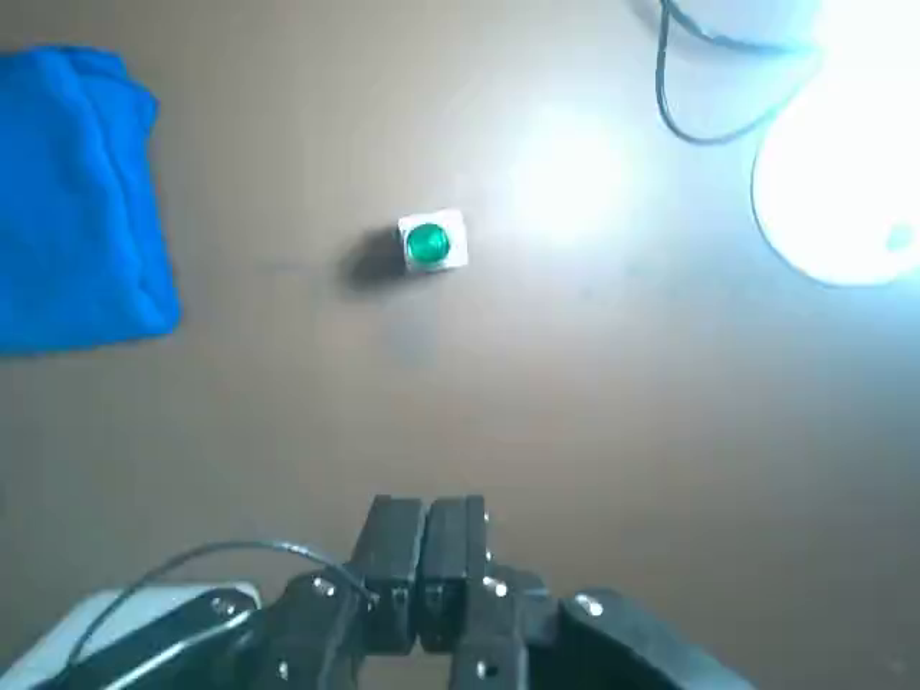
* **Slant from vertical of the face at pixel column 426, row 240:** 84°
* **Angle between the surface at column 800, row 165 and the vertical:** 88°
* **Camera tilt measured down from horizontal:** 77°
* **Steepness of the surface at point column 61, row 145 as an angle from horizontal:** 6°
